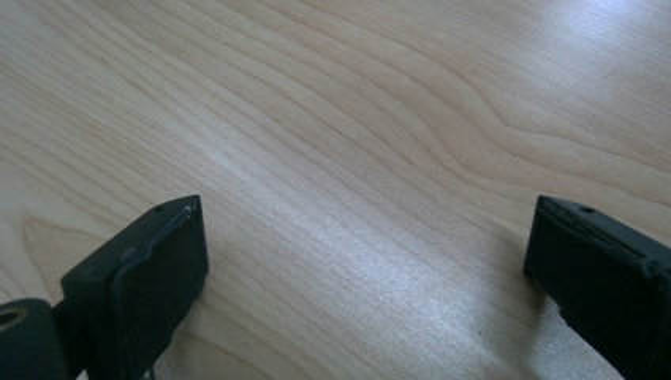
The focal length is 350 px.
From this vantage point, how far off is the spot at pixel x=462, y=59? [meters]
0.136m

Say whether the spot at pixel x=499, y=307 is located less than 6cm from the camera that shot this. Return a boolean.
false

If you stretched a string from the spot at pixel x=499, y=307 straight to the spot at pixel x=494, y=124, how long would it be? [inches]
2.5in

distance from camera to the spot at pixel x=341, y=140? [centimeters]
11.8cm

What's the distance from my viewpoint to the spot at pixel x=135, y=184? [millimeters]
111mm

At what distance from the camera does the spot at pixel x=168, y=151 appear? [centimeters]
11.6cm

